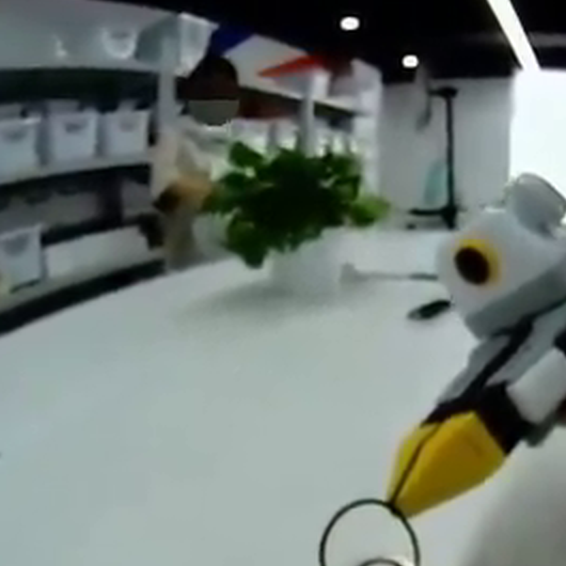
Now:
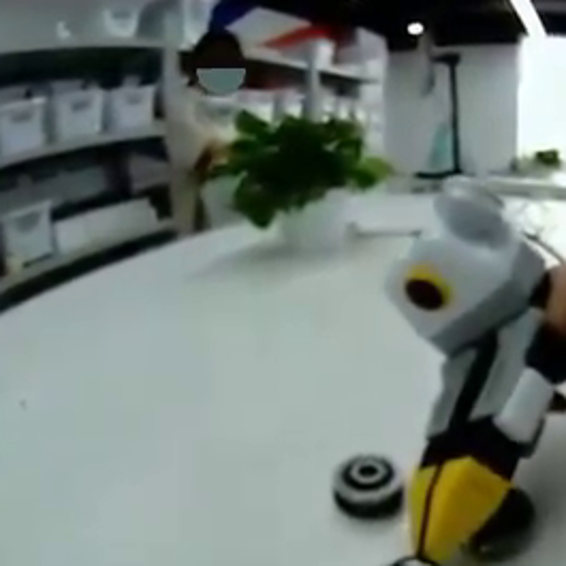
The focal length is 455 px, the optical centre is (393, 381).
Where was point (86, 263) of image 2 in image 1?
[76, 292]
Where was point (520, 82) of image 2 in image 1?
[513, 116]
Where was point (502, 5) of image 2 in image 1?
[498, 37]
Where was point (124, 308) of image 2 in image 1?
[108, 350]
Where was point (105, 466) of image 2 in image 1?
[82, 545]
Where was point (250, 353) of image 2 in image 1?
[241, 414]
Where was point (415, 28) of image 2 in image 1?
[410, 61]
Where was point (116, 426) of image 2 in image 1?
[94, 495]
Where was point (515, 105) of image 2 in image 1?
[508, 140]
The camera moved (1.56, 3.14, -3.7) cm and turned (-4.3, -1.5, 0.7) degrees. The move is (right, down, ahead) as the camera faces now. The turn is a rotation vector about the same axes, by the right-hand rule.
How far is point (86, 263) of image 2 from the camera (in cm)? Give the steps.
In image 1: (76, 292)
Lens distortion: too large to triangulate
Depth by eye ≈ 211.9 cm
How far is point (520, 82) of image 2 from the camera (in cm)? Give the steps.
In image 1: (513, 116)
Lens distortion: too large to triangulate
Depth by eye ≈ 406.3 cm
